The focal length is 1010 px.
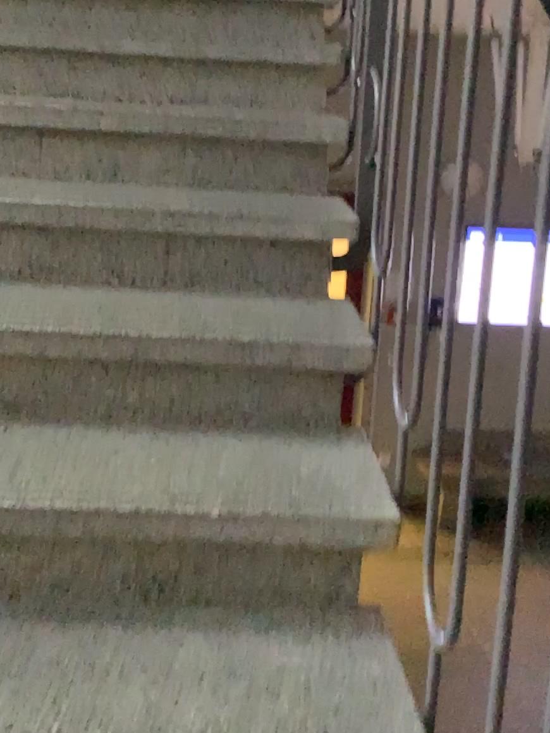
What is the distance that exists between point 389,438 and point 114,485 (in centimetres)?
42

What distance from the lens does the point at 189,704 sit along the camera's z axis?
3.95ft

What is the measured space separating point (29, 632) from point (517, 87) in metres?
0.91

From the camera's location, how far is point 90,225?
1.82 m

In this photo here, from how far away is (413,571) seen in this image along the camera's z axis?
1.44 m

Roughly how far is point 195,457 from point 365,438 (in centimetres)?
30

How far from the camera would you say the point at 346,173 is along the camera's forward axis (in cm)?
186

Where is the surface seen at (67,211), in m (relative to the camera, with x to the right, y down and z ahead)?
(-0.38, -0.29, 1.82)

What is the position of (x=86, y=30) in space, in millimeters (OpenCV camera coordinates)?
(-473, -839, 2441)

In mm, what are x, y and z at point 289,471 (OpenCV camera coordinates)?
(22, 156, 1529)

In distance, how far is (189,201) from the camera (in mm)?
1869

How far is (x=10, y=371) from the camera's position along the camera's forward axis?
63.9 inches

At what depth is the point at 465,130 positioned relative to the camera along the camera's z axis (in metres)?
1.14

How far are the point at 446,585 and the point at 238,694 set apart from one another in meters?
0.28

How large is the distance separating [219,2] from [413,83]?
1.29m

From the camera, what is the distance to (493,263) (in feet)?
3.41

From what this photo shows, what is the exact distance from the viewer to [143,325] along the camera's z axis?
67.7 inches

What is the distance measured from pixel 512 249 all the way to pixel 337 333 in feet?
2.60
